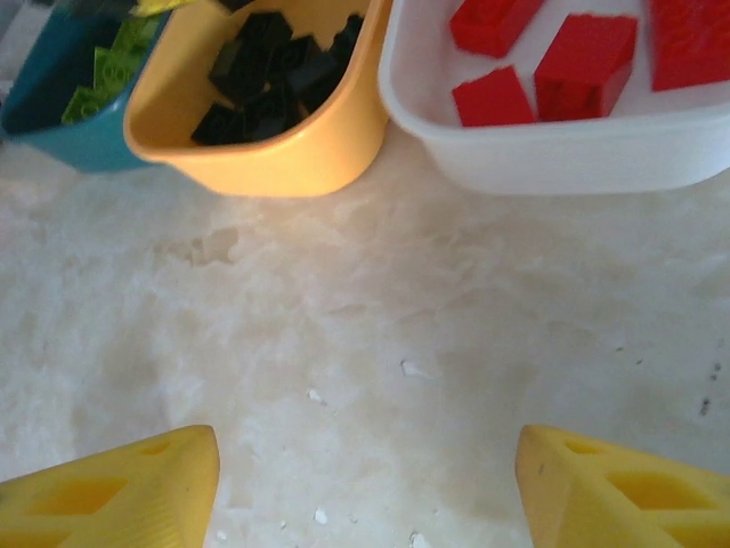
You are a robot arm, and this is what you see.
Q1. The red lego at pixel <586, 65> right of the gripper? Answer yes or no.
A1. Yes.

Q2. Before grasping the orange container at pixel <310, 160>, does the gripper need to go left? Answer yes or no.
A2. Yes.

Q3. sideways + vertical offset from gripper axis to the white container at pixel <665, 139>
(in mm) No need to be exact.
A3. right by 102 and up by 49

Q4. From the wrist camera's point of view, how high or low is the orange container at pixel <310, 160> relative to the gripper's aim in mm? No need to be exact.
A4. up by 27

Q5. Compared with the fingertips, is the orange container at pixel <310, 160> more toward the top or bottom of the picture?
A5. Top.

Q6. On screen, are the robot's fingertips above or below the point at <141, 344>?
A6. Below.

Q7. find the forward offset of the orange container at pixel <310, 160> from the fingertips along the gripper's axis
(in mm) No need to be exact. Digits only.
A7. 164

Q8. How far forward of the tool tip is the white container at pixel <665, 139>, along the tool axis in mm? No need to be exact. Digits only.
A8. 88

